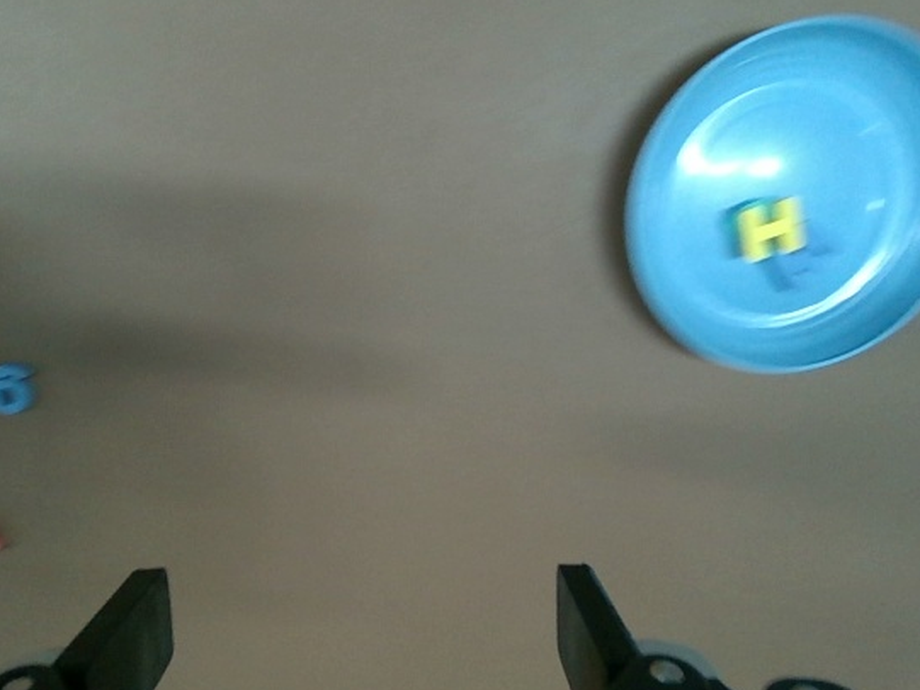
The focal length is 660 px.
Q: In gripper-forward terms, how far away is the blue plate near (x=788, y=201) from the tips, in inches?
A: ~9 inches
Q: Vertical misalignment, gripper frame, to the blue plate: how much and which way, in inches?
A: 4 inches up
Q: Sideways move to line up with the blue plate, please. In inches, please.
A: 9 inches to the right
